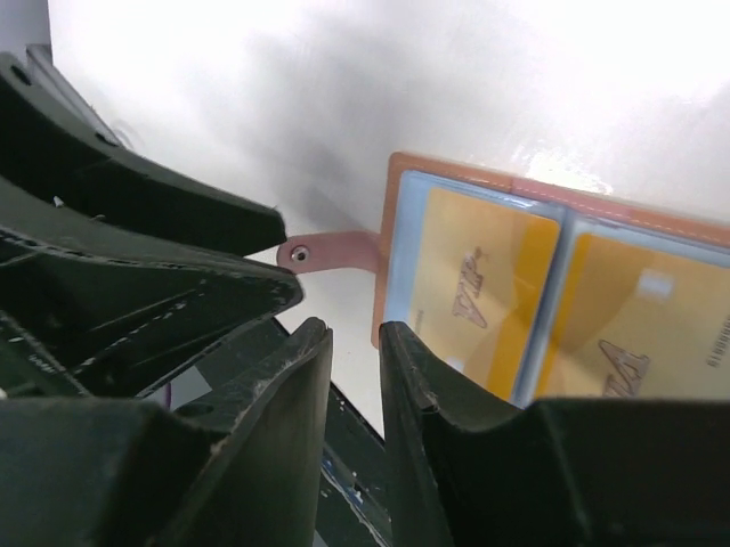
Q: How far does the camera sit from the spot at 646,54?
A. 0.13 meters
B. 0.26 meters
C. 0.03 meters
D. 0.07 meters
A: A. 0.13 meters
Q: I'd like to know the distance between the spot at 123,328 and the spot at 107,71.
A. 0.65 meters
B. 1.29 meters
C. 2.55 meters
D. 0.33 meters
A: D. 0.33 meters
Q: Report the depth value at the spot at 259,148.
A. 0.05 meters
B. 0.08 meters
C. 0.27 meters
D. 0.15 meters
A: C. 0.27 meters
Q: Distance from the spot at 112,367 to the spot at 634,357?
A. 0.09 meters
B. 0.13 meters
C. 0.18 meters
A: C. 0.18 meters
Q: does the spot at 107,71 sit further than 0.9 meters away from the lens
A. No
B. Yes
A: A. No
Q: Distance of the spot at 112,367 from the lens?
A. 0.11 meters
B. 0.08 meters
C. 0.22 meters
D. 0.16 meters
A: D. 0.16 meters
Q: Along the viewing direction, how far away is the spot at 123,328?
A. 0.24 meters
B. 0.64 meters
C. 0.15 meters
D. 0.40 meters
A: C. 0.15 meters
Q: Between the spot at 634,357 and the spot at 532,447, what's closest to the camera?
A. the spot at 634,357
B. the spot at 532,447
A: B. the spot at 532,447
